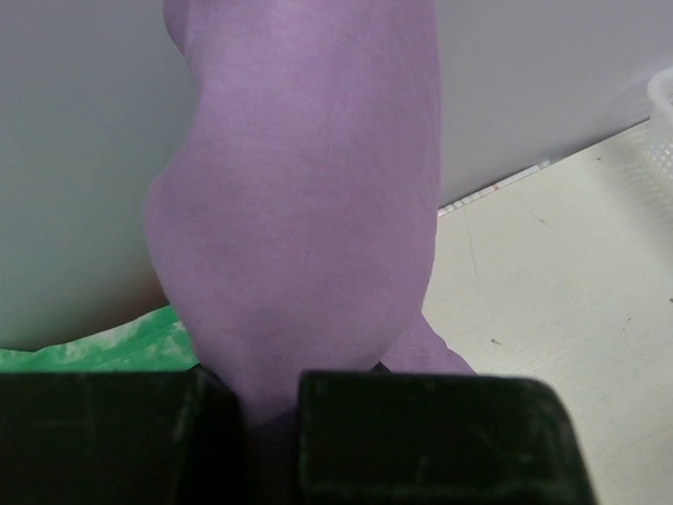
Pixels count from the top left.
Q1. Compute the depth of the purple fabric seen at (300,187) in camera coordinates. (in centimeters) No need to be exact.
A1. Roughly 9 centimetres

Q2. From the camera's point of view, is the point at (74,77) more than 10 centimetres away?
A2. Yep

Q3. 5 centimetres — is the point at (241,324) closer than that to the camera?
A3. Nope

